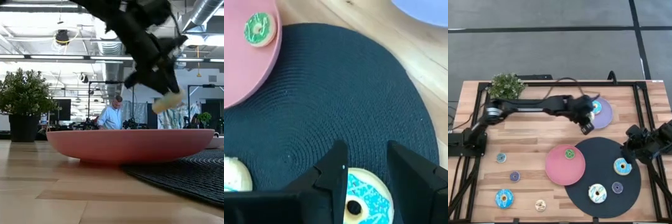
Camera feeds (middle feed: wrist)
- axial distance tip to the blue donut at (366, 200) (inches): 3
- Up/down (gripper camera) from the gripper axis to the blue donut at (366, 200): down
